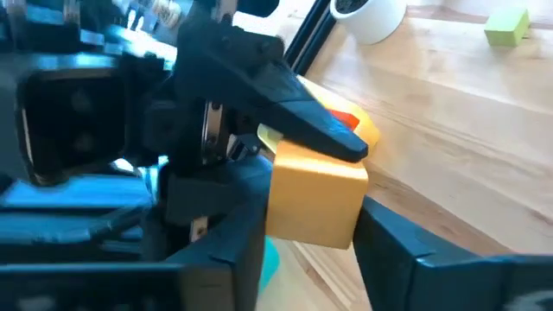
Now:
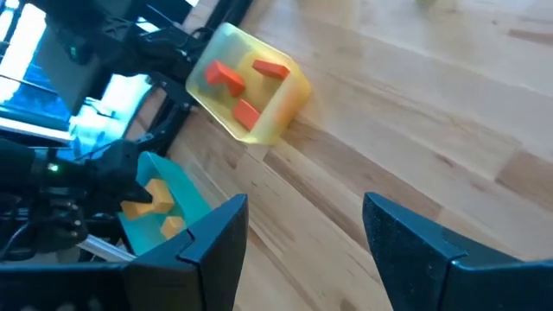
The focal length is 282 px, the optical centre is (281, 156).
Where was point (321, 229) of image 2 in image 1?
hidden
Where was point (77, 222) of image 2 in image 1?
moved
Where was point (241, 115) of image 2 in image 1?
hidden
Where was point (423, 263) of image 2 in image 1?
on the gripper
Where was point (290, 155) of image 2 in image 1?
hidden
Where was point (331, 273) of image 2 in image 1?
out of view
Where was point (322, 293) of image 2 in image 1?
out of view
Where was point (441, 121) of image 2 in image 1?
[532, 173]
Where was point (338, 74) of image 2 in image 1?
[408, 122]
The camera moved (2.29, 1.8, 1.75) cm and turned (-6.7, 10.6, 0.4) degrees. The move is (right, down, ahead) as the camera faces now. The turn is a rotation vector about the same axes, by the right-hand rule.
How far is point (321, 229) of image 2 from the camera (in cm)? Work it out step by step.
Same point in image 1: hidden, so can't triangulate
Estimated depth ≈ 34.9 cm
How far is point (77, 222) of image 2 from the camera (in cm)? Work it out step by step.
Same point in image 1: it moved, so can't triangulate
Estimated depth ≈ 31.6 cm
